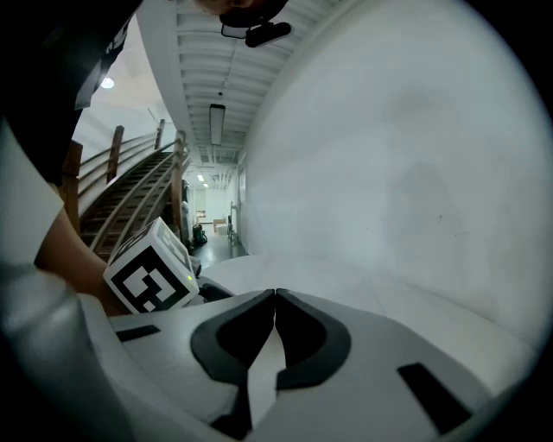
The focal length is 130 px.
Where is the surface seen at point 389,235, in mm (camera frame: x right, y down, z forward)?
(414, 47, 400)

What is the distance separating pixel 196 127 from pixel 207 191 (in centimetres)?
163.7

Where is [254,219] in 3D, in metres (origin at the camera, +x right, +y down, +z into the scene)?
(-0.394, -0.047, 2.041)

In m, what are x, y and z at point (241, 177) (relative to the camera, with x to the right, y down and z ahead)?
(-0.879, -1.060, 2.870)

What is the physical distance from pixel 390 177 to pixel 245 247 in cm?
259.2

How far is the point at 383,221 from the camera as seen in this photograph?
1.382ft

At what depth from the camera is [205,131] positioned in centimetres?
234.4

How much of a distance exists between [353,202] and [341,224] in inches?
5.11

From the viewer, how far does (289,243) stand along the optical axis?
1.12m

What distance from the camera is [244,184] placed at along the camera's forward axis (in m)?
2.58

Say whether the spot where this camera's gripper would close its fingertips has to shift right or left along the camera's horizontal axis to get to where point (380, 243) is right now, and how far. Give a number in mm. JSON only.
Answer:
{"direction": "right", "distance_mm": 409}

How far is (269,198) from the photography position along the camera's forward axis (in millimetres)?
1461

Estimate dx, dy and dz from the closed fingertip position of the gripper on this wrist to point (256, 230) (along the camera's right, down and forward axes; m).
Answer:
(-0.353, 0.078, 1.901)

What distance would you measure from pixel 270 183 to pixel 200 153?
283.0 centimetres

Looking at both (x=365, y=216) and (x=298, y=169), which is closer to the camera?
(x=365, y=216)

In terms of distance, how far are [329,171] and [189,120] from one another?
274.9 cm

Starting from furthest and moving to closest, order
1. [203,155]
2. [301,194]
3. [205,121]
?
[203,155] → [205,121] → [301,194]

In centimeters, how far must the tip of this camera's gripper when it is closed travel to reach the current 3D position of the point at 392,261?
52.4

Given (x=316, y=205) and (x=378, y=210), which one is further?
(x=316, y=205)

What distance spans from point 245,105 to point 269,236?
229.4 centimetres

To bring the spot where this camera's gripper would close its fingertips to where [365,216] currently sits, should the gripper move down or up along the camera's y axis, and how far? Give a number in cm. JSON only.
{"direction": "up", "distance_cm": 8.0}

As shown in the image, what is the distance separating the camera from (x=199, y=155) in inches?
114.50

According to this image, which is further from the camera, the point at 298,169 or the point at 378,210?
the point at 298,169

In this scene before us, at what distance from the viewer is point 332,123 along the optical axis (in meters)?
0.57

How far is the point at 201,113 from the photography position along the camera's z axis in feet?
5.71

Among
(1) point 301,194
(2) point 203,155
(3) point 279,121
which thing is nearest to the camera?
(1) point 301,194

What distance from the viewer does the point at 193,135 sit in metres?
2.24
